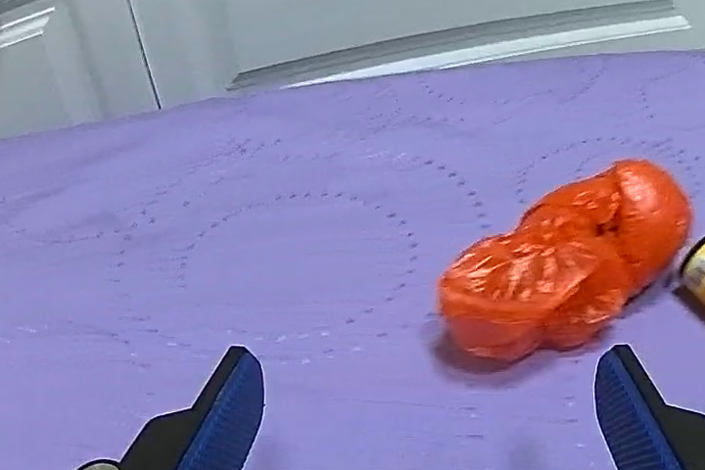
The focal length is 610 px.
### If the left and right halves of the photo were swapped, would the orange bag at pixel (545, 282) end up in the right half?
No

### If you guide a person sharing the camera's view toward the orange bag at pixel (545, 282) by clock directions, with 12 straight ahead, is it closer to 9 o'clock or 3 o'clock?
3 o'clock

